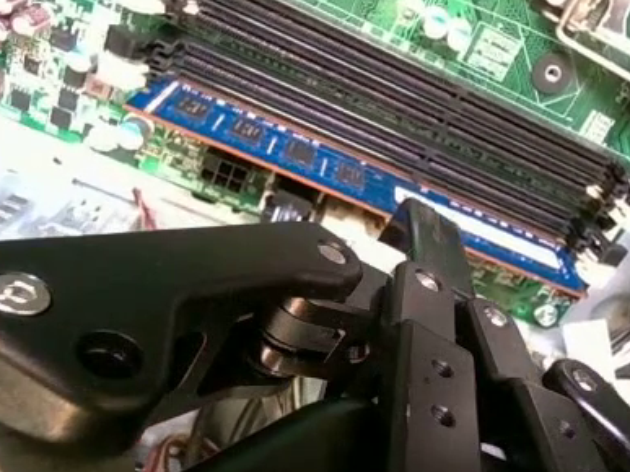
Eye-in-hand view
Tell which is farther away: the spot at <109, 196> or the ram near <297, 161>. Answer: the spot at <109, 196>
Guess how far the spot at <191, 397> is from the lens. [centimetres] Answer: 9.8cm
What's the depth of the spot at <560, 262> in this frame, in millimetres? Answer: 186mm
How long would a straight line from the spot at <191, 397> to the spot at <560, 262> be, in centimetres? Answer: 12.9cm
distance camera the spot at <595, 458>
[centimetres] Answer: 8.5cm
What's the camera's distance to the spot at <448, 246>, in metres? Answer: 0.147m
